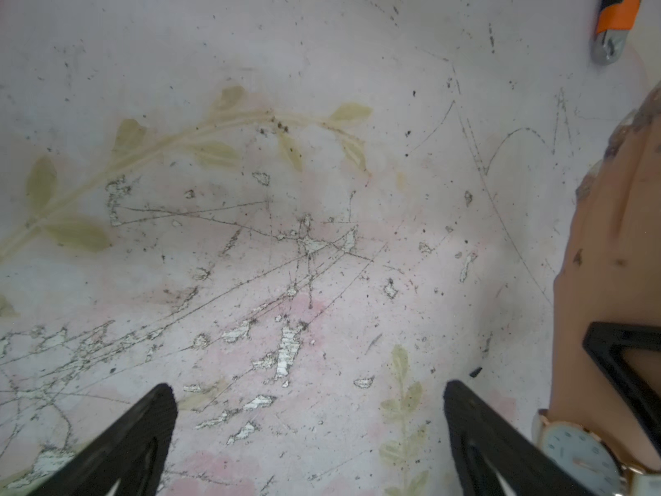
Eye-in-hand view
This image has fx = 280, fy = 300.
L/R offset from the jaws to the watch @ column 572, row 447: 14 centimeters to the right
the watch @ column 572, row 447 vertical misalignment, end effector frame: 7 centimeters down
